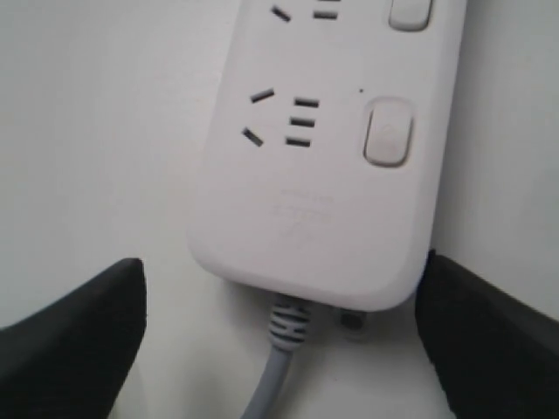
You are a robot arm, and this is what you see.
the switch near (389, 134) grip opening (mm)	10
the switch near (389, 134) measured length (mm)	18
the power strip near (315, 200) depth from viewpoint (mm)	111
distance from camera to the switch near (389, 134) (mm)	112
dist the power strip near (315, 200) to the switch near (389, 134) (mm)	26
